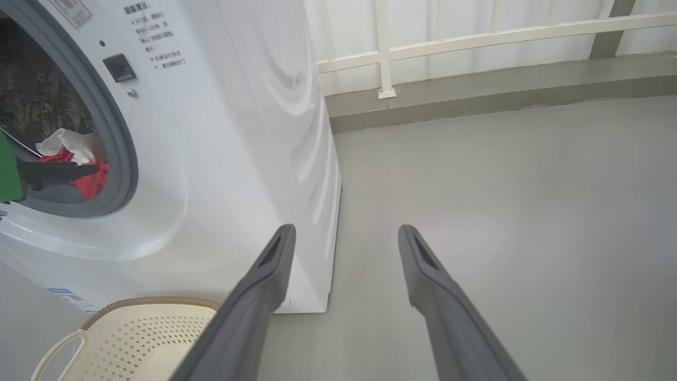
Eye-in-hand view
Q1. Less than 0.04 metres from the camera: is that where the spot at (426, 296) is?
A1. No

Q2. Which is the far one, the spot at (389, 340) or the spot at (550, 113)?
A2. The spot at (550, 113)

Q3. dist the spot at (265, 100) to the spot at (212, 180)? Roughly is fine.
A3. 0.11 metres

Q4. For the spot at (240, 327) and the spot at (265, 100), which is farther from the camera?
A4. The spot at (265, 100)

